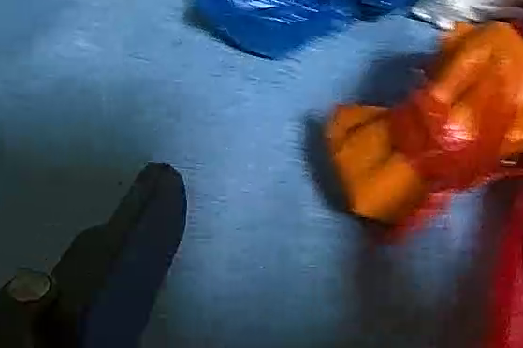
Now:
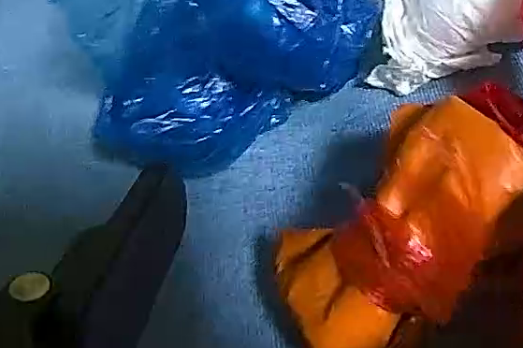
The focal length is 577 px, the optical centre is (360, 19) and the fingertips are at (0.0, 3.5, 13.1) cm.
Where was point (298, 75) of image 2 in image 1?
out of view
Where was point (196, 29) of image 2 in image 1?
out of view
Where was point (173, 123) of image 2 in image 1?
[267, 2]
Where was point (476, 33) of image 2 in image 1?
out of view
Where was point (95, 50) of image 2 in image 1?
out of view
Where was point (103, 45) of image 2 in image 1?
out of view
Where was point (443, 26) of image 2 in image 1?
out of view
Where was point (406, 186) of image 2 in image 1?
[455, 83]
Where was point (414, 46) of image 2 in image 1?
out of view
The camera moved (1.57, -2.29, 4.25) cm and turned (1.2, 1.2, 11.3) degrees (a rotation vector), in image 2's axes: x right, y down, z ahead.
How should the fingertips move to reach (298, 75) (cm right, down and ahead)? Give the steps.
Match in image 1: out of view, so can't triangulate
Depth by eye ≈ 16.4 cm
Right of the camera = (x − centre x) × depth / focal length = (298 − 360) × 16.4 / 577 = -1.8 cm
Down from the camera = (y − centre y) × depth / focal length = (75 − 19) × 16.4 / 577 = 1.6 cm
Offset = (right, down, depth) − fingertips = (-1.8, 1.6, 16.4) − (0.0, 3.5, 13.1) = (-1.8, -1.9, 3.3) cm
Between the fingers? no
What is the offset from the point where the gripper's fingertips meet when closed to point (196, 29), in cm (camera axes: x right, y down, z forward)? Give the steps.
Match in image 1: out of view, so can't triangulate
Depth by eye ≈ 14.5 cm
Right of the camera ≈ -4.3 cm
Down from the camera ≈ 0.2 cm
Offset = (right, down, depth) − fingertips = (-4.3, 0.2, 14.5) − (0.0, 3.5, 13.1) = (-4.3, -3.3, 1.4) cm
Between the fingers? no
